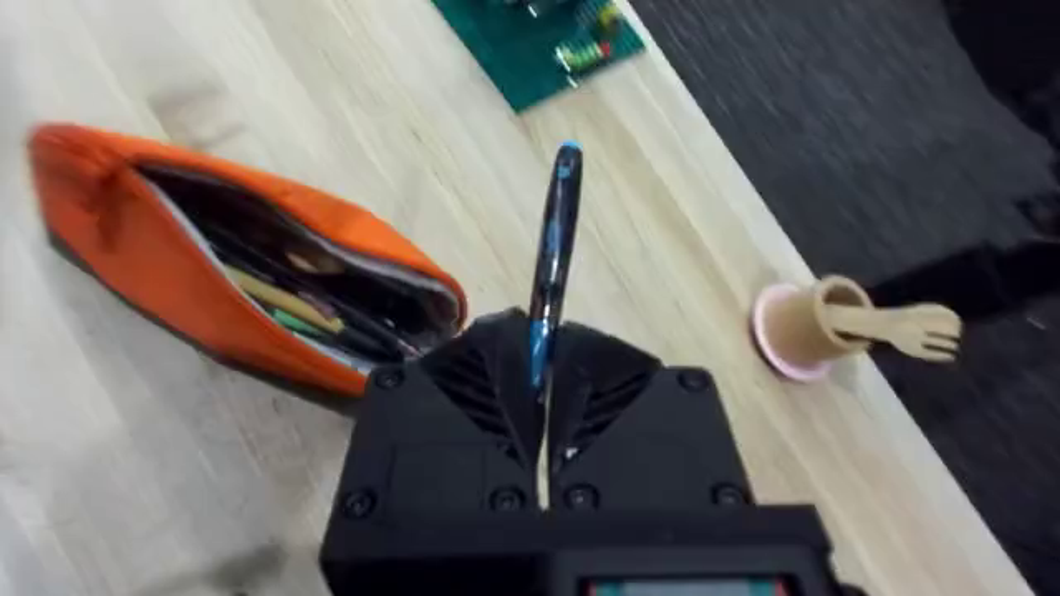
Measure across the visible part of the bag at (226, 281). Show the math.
Real size ≈ 9.5 cm
Edges: (203, 346), (267, 174)
Size in the image = sqrt((267 - 203)^2 + (346 - 174)^2) = 184 px
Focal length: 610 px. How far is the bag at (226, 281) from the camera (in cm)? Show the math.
Distance = focal length * real size / size in the image = 610 * 9.5 / 184 = 31.5 cm
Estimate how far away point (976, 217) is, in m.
2.246
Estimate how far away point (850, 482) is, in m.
0.482
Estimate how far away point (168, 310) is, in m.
0.305
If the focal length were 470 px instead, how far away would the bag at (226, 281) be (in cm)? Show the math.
Distance = focal length * real size / size in the image = 470 * 9.5 / 184 = 24.3 cm
